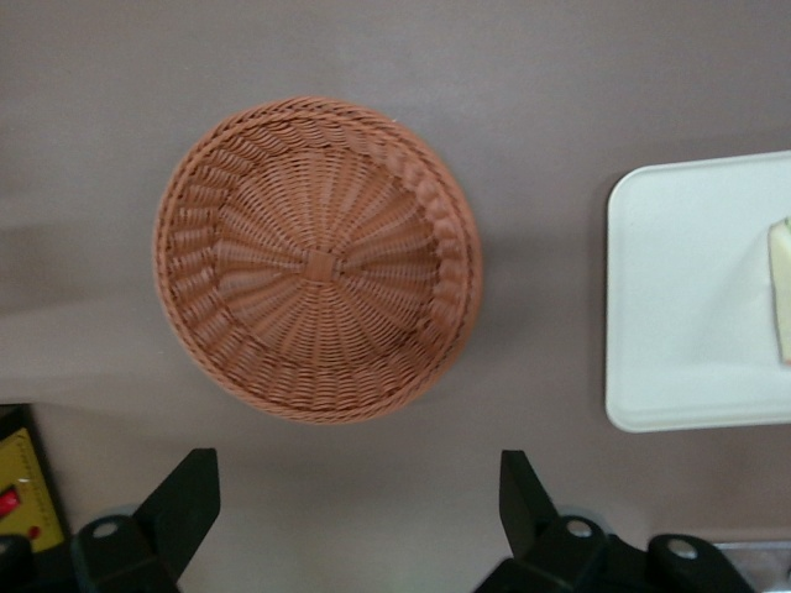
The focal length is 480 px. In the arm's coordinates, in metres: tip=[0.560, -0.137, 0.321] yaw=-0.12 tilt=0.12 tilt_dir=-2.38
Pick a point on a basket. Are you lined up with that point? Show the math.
Basket: pixel (317, 246)
Going straight down, the gripper lands at: (407, 276)
Error right in the image ≈ -0.085 m
Error up in the image ≈ 0.030 m
Image right, in the arm's axes = (cos(yaw), sin(yaw)) = (cos(-0.12), sin(-0.12)) = (0.993, -0.120)
Image up, in the arm's axes = (-sin(yaw), cos(yaw)) = (0.120, 0.993)
Move = error right × image right + error up × image up = -0.085 × (0.993, -0.120) + 0.030 × (0.120, 0.993) = (-0.081, 0.040) m
Goal = tip + move = (0.560, -0.137) + (-0.081, 0.040) = (0.479, -0.097) m
Length of the move = √((-0.081)² + 0.040²) = 0.090 m
Lined up (within 0.02 m)? 0.090 ≥ 0.02, so no
